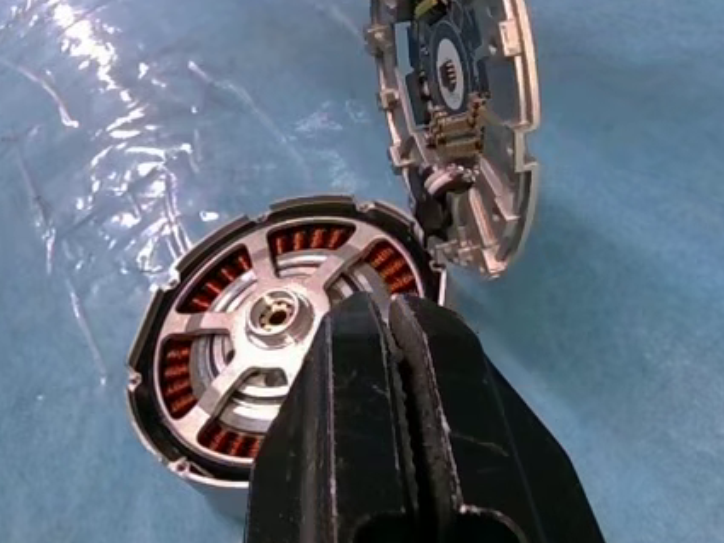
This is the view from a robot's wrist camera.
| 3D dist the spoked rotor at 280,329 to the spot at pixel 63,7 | 38.3 cm |
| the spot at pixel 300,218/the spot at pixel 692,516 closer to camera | the spot at pixel 692,516 |
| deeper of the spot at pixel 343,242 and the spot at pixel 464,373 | the spot at pixel 343,242 |
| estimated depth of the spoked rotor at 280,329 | 18.1 cm |
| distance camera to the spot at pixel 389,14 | 18.2 cm |
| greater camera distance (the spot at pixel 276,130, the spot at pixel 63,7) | the spot at pixel 63,7 |
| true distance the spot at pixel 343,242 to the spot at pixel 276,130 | 11.2 cm |
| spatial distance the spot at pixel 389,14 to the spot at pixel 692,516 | 14.3 cm |
